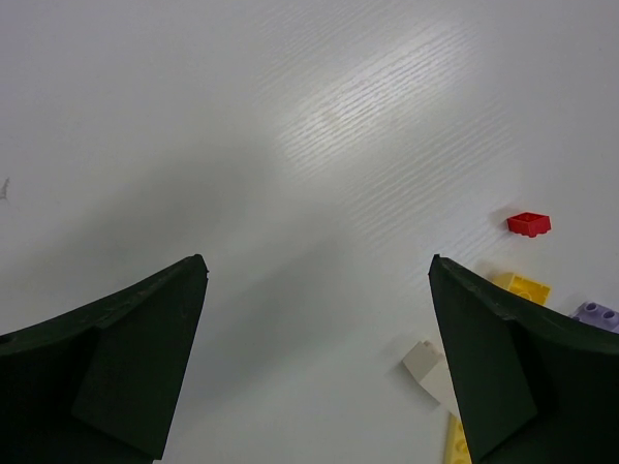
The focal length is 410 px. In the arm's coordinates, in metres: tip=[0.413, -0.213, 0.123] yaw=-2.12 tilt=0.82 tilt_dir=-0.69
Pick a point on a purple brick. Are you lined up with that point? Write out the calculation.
Purple brick: pixel (591, 313)
Spot straight below the gripper: (297, 235)
Offset right in the picture ≈ 0.211 m
Offset up in the picture ≈ -0.062 m
Picture right, in the arm's axes = (cos(yaw), sin(yaw)) = (cos(-2.12), sin(-2.12)) = (-0.522, -0.853)
Picture up, in the arm's axes = (-sin(yaw), cos(yaw)) = (0.853, -0.522)
Move = offset right × picture right + offset up × picture up = 0.211 × (-0.522, -0.853) + (-0.062) × (0.853, -0.522) = (-0.163, -0.148) m
Goal = tip + move = (0.413, -0.213) + (-0.163, -0.148) = (0.250, -0.361) m
Distance to move = √((-0.163)² + (-0.148)²) = 0.220 m
Lined up (within 0.02 m)? 0.220 ≥ 0.02, so no
